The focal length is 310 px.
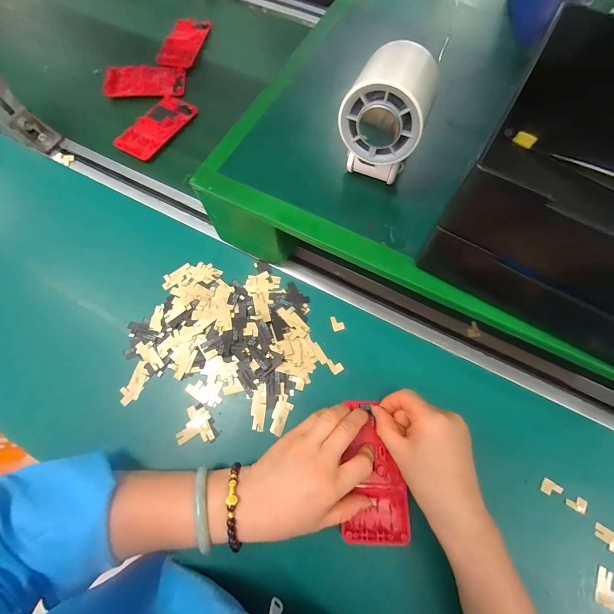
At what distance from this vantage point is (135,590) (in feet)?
0.860

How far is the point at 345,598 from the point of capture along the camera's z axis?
12.09 inches

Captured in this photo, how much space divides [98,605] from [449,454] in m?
0.295

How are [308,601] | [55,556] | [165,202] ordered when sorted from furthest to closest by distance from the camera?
1. [165,202]
2. [308,601]
3. [55,556]

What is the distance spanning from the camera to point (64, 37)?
101.3 centimetres

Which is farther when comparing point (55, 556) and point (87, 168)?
point (87, 168)

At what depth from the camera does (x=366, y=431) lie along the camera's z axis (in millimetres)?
312

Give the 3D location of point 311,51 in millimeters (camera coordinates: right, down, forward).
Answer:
(5, -286, 344)

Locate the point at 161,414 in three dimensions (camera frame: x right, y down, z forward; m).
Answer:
(-0.155, 0.115, 0.328)

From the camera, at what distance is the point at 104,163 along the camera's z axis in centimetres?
42.3

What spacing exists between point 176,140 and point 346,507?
0.514 meters

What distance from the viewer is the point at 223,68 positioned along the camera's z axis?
504mm

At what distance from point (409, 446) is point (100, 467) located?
26.9cm

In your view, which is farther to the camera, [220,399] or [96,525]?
[220,399]

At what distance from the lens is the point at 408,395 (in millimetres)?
284

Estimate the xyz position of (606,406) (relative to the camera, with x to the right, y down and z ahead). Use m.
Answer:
(0.321, 0.107, 0.329)

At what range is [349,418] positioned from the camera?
287 millimetres

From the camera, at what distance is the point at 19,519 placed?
0.791 feet

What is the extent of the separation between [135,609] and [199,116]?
23.02 inches

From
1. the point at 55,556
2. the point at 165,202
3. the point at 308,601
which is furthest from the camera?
the point at 165,202

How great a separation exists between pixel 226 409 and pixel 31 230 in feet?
1.869

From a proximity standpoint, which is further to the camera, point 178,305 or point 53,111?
point 53,111

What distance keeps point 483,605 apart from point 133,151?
2.000 feet
